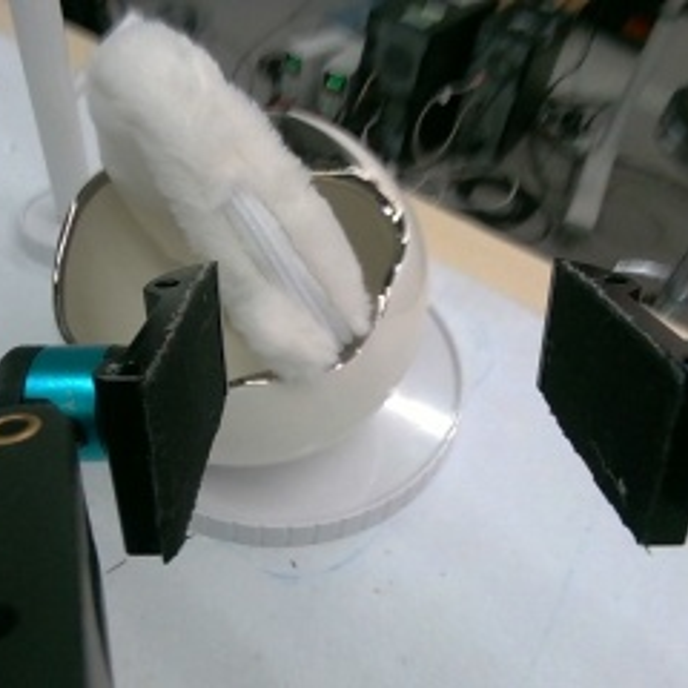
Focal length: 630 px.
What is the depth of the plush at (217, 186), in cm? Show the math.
True span ≈ 10.0 cm
Endpoints: (98, 52), (355, 341)
Span in the image = √((355 − 98)² + (341 − 52)²) = 387 px
Distance = focal length × true span / span in the image = 630 × 10.0 / 387 = 16.3 cm
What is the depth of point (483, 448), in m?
0.279
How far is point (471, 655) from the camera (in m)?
0.219
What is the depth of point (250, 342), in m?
0.170
